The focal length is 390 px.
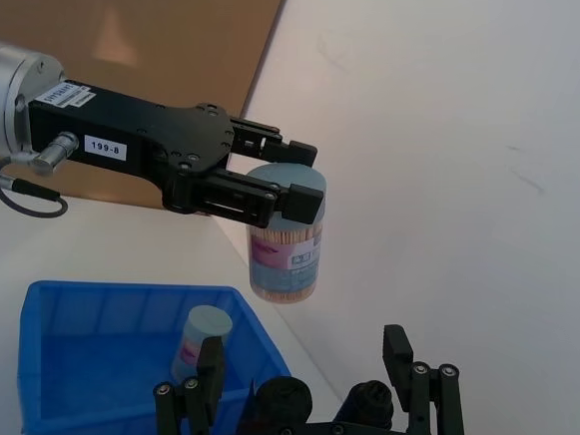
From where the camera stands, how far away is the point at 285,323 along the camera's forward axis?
0.630 meters

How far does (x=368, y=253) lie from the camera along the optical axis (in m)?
0.513

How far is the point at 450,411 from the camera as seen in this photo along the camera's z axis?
130 mm

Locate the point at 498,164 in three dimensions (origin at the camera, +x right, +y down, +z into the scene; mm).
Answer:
(210, -54, 391)

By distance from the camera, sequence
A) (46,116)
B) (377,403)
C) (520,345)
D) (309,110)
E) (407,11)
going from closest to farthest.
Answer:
(46,116) < (377,403) < (520,345) < (407,11) < (309,110)

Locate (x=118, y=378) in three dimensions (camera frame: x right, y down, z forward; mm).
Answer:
(-181, 171, 413)

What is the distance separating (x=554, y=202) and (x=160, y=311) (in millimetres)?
438

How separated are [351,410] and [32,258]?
0.468 metres

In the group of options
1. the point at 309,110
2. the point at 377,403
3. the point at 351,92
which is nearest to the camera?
the point at 377,403

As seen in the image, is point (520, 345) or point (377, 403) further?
point (520, 345)

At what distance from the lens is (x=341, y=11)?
0.612m

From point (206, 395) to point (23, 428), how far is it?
22.3 cm

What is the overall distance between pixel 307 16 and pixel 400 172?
1.207 feet

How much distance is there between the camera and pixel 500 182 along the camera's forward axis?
15.28 inches

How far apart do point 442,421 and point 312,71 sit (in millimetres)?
613

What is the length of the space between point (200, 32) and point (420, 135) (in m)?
0.437

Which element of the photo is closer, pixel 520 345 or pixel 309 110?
pixel 520 345

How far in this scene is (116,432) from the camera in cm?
31.5

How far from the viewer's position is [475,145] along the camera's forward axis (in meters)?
0.413

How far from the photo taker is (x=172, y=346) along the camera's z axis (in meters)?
0.483

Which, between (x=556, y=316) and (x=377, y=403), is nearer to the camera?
(x=377, y=403)

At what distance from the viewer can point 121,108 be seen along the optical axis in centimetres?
21.3

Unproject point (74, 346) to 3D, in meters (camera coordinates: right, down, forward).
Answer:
(-0.233, 0.140, 0.424)
